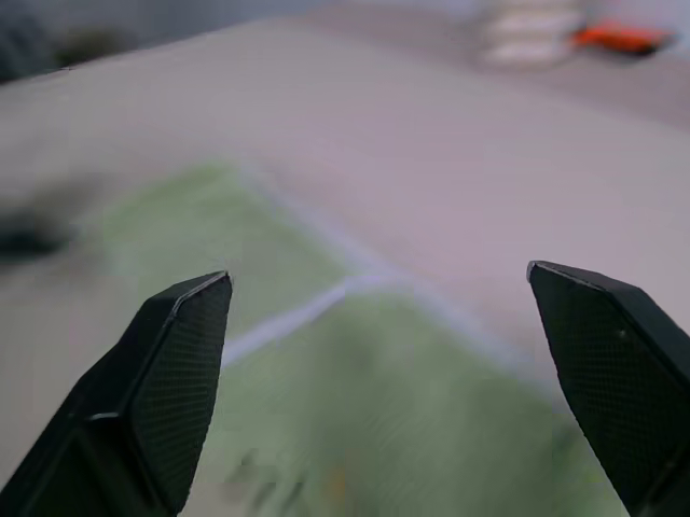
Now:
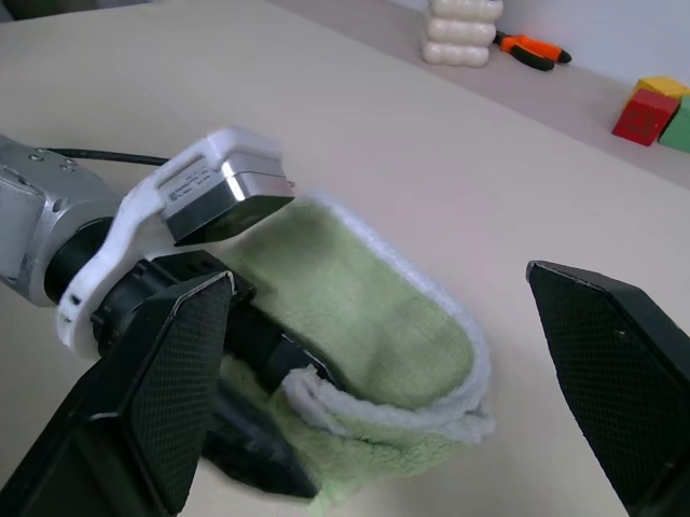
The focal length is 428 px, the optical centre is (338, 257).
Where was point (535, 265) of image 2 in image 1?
on the gripper
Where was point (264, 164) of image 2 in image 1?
moved
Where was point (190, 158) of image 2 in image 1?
moved
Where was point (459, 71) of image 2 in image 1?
[536, 72]
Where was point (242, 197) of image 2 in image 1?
moved
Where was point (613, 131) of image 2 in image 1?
out of view
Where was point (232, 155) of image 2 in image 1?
moved
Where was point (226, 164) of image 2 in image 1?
moved
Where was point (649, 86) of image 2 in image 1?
out of view
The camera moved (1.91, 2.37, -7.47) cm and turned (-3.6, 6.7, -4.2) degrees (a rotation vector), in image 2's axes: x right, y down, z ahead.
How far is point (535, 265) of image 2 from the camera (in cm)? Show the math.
Match in image 1: it moves with the camera, so can't triangulate
Estimated depth ≈ 10.2 cm
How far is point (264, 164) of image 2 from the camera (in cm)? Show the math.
Match in image 1: it moved, so can't triangulate
Estimated depth ≈ 16.5 cm
